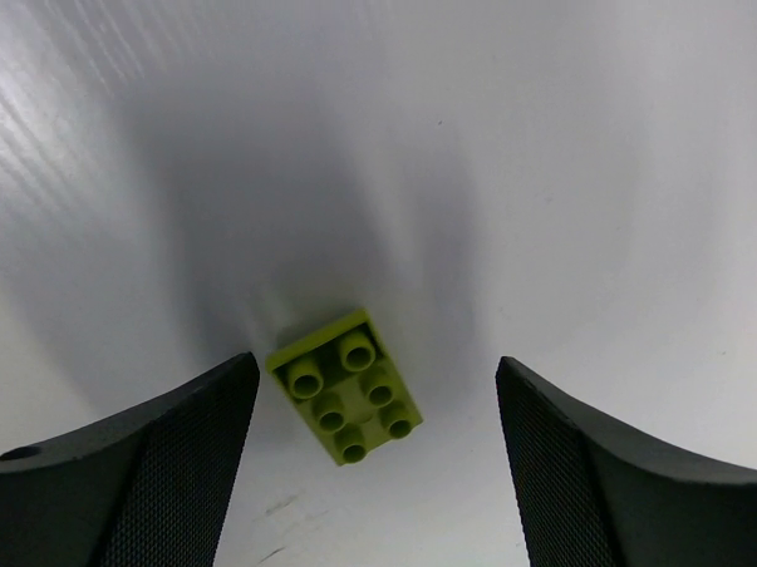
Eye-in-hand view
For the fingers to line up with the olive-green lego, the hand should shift 0.01 m to the left.
